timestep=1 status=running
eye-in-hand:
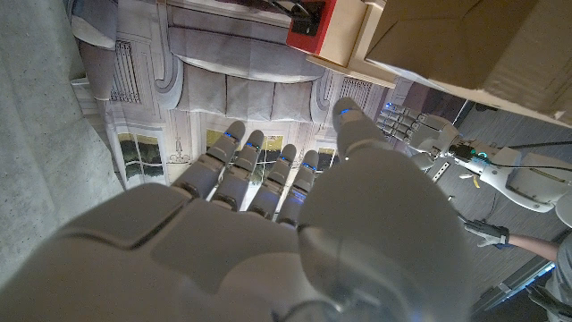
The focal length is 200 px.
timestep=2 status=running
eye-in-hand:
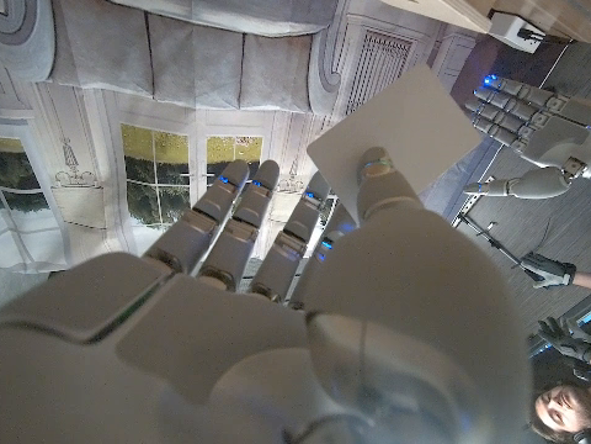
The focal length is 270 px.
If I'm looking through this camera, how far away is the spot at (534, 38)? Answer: 72.6 centimetres
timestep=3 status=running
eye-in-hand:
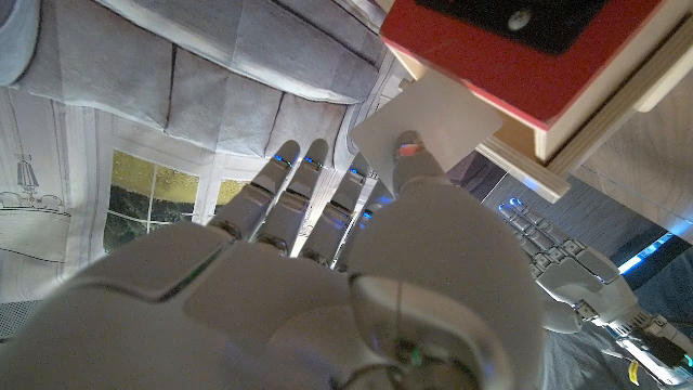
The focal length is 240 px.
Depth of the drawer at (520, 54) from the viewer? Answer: 11.0 centimetres
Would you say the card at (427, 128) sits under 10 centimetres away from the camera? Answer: no
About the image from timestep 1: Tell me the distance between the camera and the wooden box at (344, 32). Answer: 33.2 centimetres
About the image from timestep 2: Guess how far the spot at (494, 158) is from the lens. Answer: 106.7 centimetres
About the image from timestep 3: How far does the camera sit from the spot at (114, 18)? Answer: 36.5 centimetres
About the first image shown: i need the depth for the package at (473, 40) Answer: 14.3 centimetres
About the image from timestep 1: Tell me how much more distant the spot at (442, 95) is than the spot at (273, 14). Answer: 32.9 centimetres
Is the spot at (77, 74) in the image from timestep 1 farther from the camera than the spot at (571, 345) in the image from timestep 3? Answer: no
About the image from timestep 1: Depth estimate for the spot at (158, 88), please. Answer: 71.3 centimetres
